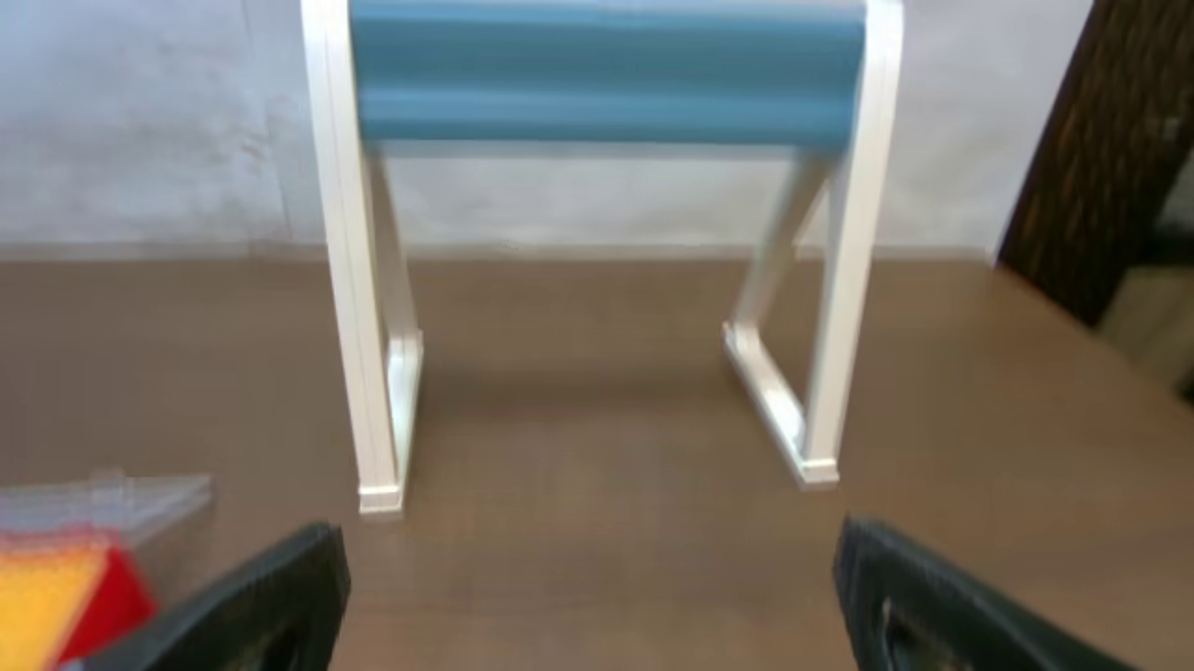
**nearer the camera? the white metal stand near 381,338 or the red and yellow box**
The red and yellow box.

